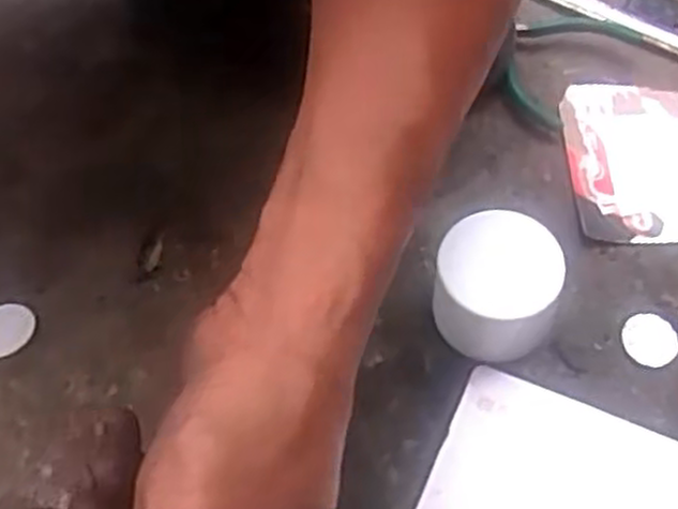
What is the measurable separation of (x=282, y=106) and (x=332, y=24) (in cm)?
18.4

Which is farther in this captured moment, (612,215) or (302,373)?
(612,215)

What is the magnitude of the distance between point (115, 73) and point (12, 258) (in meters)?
0.13

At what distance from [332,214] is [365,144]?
0.03m

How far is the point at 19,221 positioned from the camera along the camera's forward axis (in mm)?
462

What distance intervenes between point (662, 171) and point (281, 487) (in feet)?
0.98

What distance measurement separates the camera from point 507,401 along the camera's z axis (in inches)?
15.07

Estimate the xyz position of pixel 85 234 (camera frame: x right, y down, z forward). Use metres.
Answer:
(-0.127, -0.012, 0.454)

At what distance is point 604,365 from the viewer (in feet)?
1.28

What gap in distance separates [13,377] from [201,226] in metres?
0.11

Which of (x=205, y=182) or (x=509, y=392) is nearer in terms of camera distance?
(x=509, y=392)

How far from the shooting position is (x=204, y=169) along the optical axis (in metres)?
0.47

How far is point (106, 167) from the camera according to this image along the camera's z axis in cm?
47.9

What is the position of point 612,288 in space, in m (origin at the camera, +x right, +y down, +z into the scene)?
(0.137, 0.018, 0.412)

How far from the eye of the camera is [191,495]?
229mm

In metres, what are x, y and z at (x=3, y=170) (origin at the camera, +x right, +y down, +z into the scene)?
(-0.176, -0.047, 0.480)

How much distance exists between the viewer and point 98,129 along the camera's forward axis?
494mm

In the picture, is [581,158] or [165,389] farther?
[581,158]

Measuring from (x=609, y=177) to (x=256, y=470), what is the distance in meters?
0.29

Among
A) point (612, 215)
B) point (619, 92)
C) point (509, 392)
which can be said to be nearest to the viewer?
point (509, 392)

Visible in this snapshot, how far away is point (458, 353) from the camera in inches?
15.65

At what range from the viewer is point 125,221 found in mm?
456

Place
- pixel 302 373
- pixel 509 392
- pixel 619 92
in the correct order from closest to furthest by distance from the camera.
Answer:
pixel 302 373 < pixel 509 392 < pixel 619 92
